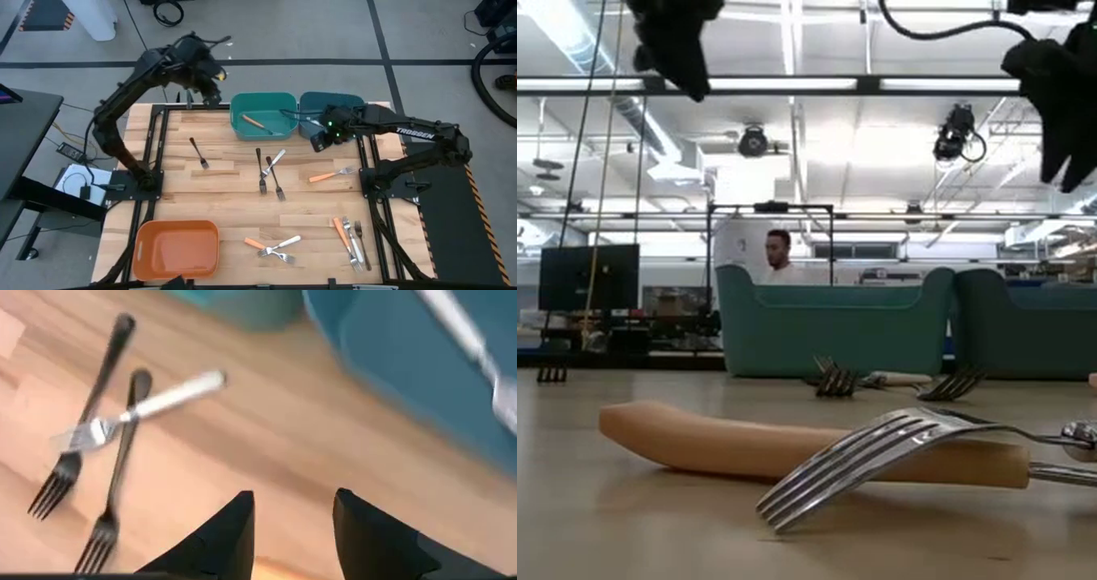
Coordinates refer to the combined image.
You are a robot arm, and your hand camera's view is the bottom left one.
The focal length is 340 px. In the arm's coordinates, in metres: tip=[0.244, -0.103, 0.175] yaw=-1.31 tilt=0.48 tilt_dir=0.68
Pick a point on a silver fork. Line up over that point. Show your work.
Silver fork: pixel (478, 348)
Spot straight below the gripper: (322, 483)
Gap right in the picture ~ 0.121 m
Gap up in the picture ~ 0.105 m
Picture right, in the arm's axes = (cos(yaw), sin(yaw)) = (cos(-1.31), sin(-1.31)) = (0.258, -0.966)
Picture up, in the arm's axes = (-sin(yaw), cos(yaw)) = (0.966, 0.258)
Move = gap right * picture right + gap up * picture up = 0.121 * (0.258, -0.966) + 0.105 * (0.966, 0.258) = (0.133, -0.090) m
Goal = tip + move = (0.244, -0.103) + (0.133, -0.090) = (0.377, -0.193) m
Distance to move = sqrt(0.133**2 + (-0.090)**2) = 0.161 m
Lined up to begin with (within 0.02 m)? 0.161 >= 0.02, so no
